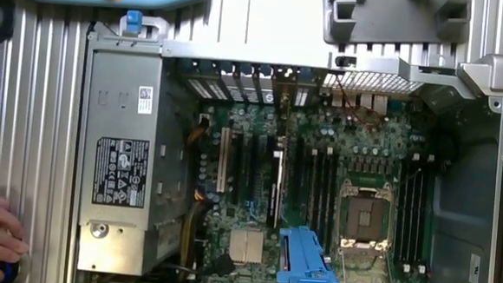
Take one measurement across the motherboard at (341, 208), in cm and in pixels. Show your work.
Real span ≈ 31.6 cm
Edges: (195, 197), (430, 215)
Span in the image = √((430 − 195)² + (215 − 197)²) = 236 px
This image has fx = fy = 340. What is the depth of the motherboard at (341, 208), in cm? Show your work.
Distance = focal length × real span / span in the image = 340 × 31.6 / 236 = 45.5 cm
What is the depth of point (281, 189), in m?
0.398
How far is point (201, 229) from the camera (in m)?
0.468
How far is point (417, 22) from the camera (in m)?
0.481
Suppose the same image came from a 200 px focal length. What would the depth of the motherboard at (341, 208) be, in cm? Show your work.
Distance = focal length × real span / span in the image = 200 × 31.6 / 236 = 26.8 cm
